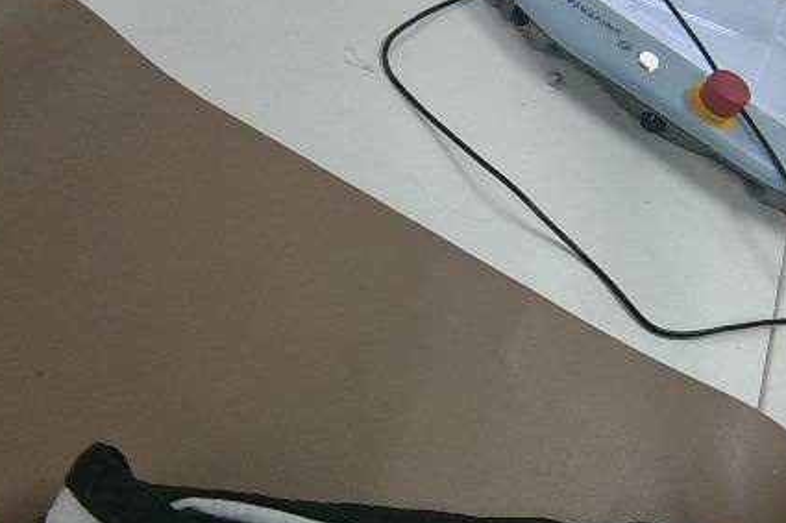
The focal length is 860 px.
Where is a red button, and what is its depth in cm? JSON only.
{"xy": [725, 93], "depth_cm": 52.1}
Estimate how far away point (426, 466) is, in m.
0.266
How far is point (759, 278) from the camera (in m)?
0.529
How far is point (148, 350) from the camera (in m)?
0.250
